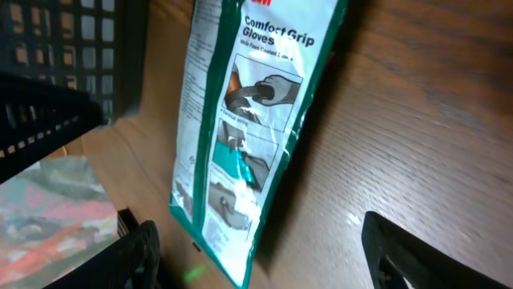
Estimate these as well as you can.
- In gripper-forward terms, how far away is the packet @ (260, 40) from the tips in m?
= 0.104
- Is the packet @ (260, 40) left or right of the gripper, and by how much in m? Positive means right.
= +0.004
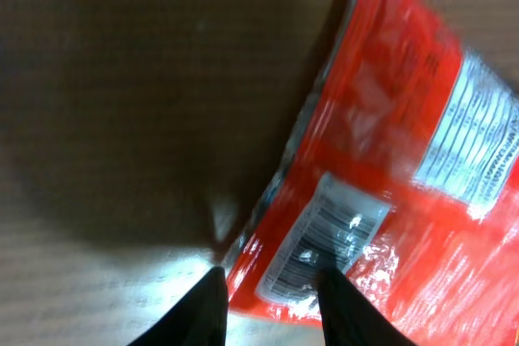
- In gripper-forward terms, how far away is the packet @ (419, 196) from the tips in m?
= 0.018
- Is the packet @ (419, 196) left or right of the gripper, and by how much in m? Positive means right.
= +0.050
